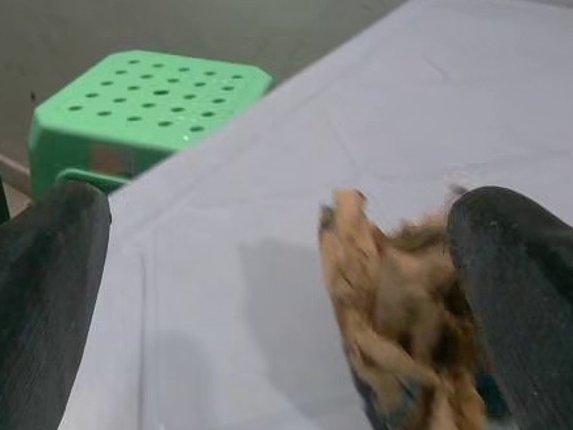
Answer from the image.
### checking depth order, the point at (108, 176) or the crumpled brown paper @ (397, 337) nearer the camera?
The crumpled brown paper @ (397, 337).

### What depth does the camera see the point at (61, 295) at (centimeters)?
About 7.4 cm.

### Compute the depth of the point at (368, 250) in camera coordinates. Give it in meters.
About 0.167 m.

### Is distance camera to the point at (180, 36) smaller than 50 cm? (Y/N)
N.

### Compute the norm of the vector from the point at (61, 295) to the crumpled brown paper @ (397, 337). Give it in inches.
About 4.2 in.

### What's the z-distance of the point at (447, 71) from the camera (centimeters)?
About 41.6 cm.

